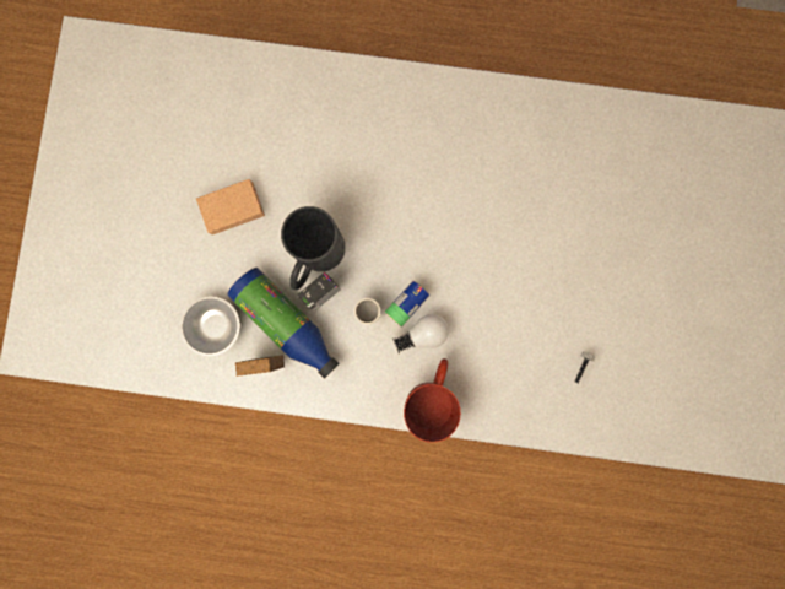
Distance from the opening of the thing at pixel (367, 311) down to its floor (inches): 1.6
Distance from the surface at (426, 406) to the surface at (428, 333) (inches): 4.4
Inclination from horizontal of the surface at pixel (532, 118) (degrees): 0
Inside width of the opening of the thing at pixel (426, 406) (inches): 2.8
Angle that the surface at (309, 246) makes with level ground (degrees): 0
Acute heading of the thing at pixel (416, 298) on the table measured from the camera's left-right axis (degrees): 48
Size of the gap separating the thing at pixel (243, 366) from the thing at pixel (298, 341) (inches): 0.3
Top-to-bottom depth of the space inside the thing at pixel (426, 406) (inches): 2.6
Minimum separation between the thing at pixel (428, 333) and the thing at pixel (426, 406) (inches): 0.7
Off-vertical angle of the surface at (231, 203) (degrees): 90
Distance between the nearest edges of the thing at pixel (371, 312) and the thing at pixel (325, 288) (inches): 1.3
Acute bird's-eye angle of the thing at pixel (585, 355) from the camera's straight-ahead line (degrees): 30
